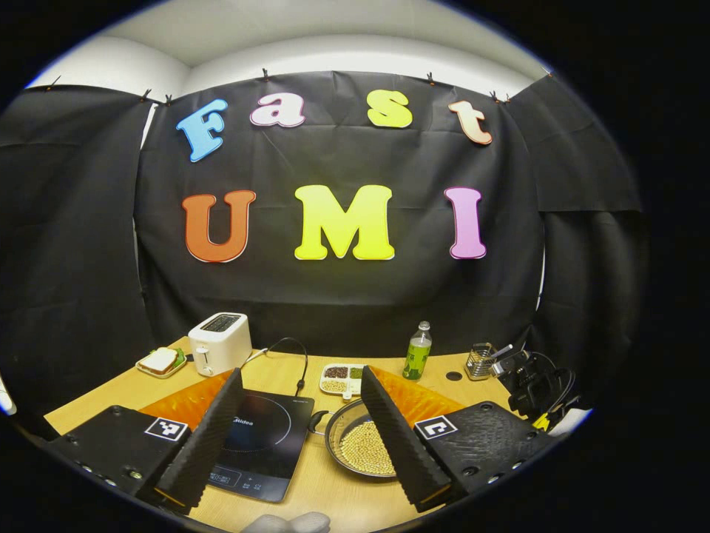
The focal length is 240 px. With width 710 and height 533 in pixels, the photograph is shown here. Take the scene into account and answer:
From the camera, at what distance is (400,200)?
802 mm

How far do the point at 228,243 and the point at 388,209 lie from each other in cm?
58.1

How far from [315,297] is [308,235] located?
0.792 ft

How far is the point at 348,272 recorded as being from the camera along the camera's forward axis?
2.616ft

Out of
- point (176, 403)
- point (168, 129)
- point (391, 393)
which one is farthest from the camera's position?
point (168, 129)

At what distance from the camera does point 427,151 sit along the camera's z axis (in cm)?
79.6

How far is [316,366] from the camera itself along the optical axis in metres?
0.655

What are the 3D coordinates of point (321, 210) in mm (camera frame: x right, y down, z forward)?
(-110, -216, 779)

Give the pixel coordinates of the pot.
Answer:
[356, 448]

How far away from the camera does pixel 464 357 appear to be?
0.691m

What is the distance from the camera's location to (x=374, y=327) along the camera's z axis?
0.815 metres

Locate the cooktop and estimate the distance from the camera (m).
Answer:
(260, 444), 0.277 m

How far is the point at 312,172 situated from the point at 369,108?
16.90 inches

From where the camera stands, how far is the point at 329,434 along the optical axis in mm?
317

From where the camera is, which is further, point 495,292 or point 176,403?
point 495,292

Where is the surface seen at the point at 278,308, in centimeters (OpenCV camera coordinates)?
(-26.3, 16.7, 78.1)

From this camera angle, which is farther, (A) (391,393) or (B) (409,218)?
(B) (409,218)

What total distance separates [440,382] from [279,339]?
1.887 feet

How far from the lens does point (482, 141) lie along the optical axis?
30.53 inches

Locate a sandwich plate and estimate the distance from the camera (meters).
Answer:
[161, 363], 0.447 meters
